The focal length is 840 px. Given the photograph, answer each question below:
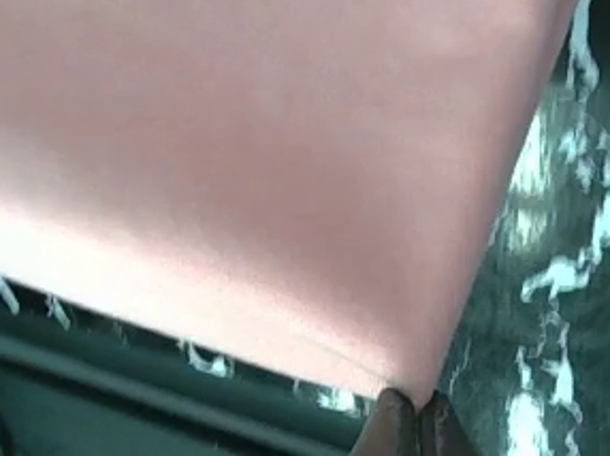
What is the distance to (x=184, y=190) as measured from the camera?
0.586 feet

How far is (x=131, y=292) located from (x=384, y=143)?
0.061m

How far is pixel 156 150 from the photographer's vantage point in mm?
187

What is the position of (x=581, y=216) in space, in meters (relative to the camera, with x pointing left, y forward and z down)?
(-0.077, 0.227, -0.004)

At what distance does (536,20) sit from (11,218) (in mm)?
118

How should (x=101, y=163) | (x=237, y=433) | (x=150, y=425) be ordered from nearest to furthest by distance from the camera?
1. (x=101, y=163)
2. (x=237, y=433)
3. (x=150, y=425)

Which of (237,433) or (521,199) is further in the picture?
(237,433)

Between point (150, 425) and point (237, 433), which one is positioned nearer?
point (237, 433)

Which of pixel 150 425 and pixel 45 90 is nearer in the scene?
pixel 45 90

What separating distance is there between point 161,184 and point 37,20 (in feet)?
0.213

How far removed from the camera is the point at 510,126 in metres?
0.167

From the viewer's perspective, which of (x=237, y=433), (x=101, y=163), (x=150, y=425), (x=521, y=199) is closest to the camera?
(x=101, y=163)

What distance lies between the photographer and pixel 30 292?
40.5 centimetres

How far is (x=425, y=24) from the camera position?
7.09 inches

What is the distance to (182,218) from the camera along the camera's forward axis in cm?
17.4

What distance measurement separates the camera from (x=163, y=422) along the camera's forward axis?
1.288ft

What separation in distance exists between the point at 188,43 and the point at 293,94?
3.2 centimetres

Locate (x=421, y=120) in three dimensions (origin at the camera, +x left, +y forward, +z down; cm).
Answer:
(-2.4, 17.5, -2.2)

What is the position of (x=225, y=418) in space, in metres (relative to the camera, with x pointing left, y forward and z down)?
(0.034, 0.365, 0.083)

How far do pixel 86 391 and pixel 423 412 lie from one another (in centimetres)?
31.7

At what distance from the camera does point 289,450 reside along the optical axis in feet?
1.152

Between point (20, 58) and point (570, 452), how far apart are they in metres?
0.198

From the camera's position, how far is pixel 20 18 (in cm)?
21.9
